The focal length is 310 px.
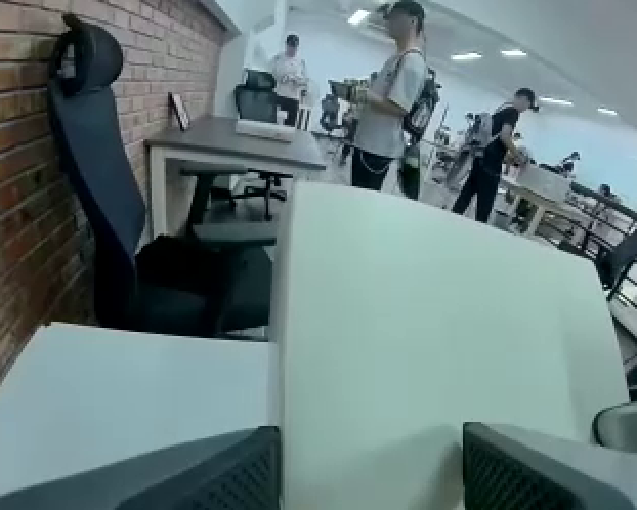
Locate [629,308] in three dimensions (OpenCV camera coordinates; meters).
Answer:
(3.292, 0.515, 2.285)

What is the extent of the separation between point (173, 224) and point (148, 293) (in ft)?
3.34

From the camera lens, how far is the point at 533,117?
4307 millimetres

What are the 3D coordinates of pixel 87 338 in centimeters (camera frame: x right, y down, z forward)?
(-28.0, 9.4, 33.0)

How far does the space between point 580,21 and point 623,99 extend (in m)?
1.25

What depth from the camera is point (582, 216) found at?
245.5 cm

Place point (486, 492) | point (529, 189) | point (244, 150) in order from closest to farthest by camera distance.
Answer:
point (486, 492)
point (244, 150)
point (529, 189)

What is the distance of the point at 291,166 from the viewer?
4.521 ft

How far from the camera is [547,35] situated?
2308 mm

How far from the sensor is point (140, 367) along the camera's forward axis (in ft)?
1.04

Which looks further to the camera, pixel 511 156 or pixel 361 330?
pixel 511 156

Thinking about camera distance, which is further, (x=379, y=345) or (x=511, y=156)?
(x=511, y=156)

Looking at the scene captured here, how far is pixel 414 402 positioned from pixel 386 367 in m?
0.01

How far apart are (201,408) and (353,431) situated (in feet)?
0.86

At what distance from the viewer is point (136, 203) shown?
919 millimetres

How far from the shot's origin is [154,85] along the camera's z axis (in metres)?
1.23

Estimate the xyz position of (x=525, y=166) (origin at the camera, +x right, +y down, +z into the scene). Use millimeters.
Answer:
(2066, -949, 2690)

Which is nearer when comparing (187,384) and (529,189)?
(187,384)

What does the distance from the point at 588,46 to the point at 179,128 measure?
401.8 cm

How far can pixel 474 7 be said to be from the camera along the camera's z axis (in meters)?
2.23

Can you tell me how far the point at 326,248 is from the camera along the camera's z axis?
0.11 metres

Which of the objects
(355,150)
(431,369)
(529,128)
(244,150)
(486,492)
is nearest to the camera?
(486,492)

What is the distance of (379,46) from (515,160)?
138.91 inches
